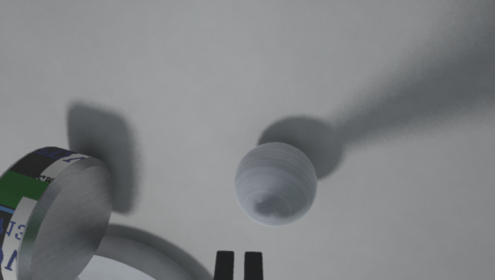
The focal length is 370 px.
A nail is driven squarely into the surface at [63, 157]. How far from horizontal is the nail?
20 deg
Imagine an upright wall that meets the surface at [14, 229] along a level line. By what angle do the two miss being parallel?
44 deg
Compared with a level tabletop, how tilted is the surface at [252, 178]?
50 deg
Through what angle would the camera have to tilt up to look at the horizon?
52 deg
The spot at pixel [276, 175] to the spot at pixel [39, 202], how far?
0.120 m
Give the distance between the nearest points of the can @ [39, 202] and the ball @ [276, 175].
0.088 m
